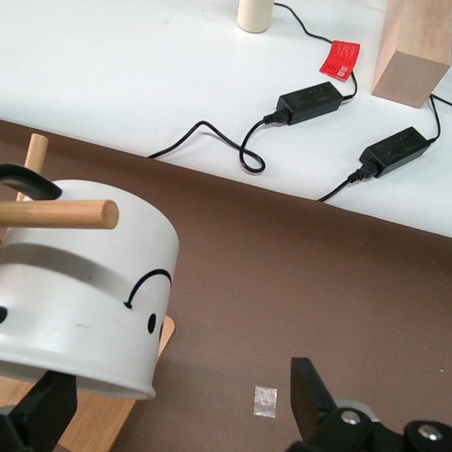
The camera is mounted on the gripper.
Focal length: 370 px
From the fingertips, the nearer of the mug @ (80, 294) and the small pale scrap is the mug.
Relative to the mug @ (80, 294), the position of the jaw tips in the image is lower.
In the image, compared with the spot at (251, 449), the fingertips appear higher.
